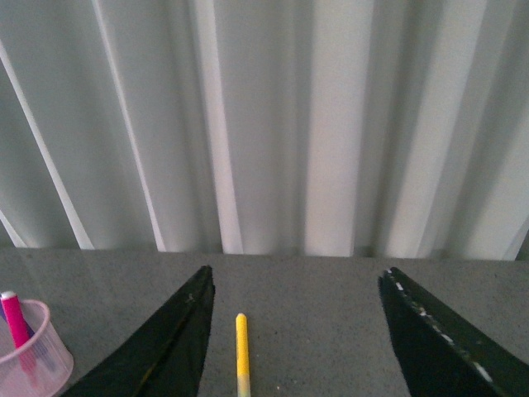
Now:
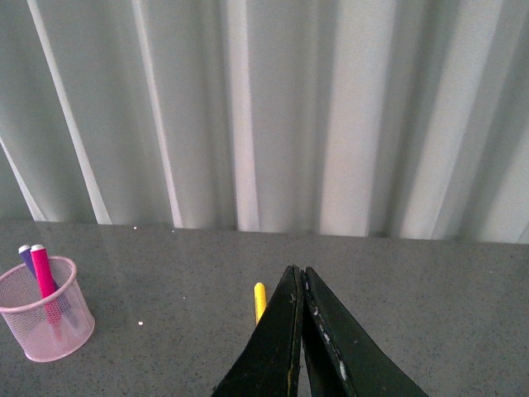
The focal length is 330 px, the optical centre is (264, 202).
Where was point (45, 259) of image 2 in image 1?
[16, 306]
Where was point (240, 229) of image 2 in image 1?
[224, 252]
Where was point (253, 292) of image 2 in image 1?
[235, 323]
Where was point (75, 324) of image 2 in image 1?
[52, 368]
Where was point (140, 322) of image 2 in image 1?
hidden
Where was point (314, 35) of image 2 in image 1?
[290, 59]
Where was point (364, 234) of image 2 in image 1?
[349, 254]
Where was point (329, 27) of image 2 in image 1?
[304, 52]
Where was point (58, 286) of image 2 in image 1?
[32, 332]
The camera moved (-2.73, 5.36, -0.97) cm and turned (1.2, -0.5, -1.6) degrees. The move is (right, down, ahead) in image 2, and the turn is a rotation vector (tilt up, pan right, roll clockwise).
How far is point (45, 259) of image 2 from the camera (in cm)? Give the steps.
Match in image 1: (16, 306)
Lens distortion: small
Corrected for the turn = (16, 306) rotated by (-1.2, 0.5, 1.6) degrees = (16, 306)
Shift in y = 306 − 259 = 47 px
Pixels from centre = 306 − 202 = 104 px
Depth = (focal length × move down − pixels from centre × move ahead) ÷ shift = (330 × 5.36 − 104 × (-0.97)) ÷ 47 = (1768.8 − (-100.88)) ÷ 47 = 1869.68 ÷ 47 = 39.8 cm
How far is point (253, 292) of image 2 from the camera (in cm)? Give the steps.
Match in image 1: (235, 323)
Lens distortion: small
Corrected for the turn = (235, 323) rotated by (-1.2, 0.5, 1.6) degrees = (234, 330)
Shift in y = 330 − 292 = 38 px
Pixels from centre = 330 − 202 = 128 px
Depth = (focal length × move down − pixels from centre × move ahead) ÷ shift = (330 × 5.36 − 128 × (-0.97)) ÷ 38 = (1768.8 − (-124.16)) ÷ 38 = 1892.96 ÷ 38 = 49.8 cm
